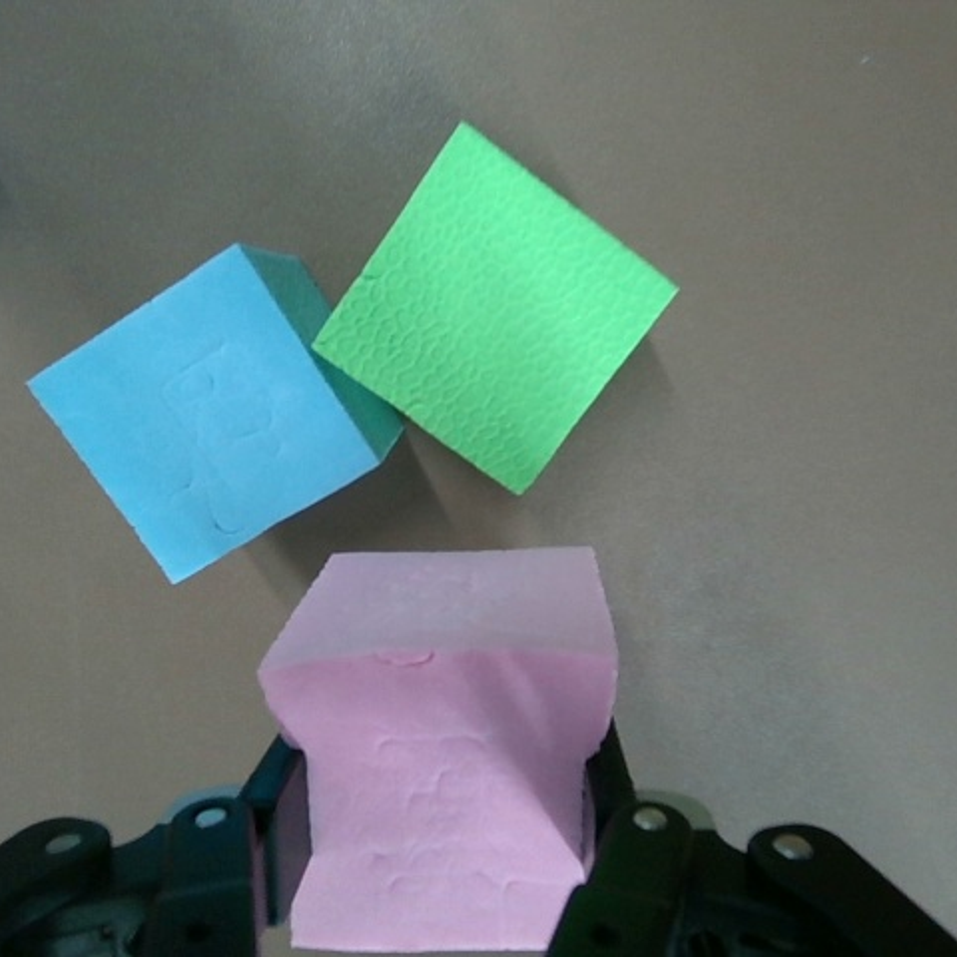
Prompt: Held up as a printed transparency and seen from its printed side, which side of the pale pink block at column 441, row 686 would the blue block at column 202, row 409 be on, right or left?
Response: left

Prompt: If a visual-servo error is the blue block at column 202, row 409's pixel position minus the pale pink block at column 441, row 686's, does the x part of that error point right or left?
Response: left

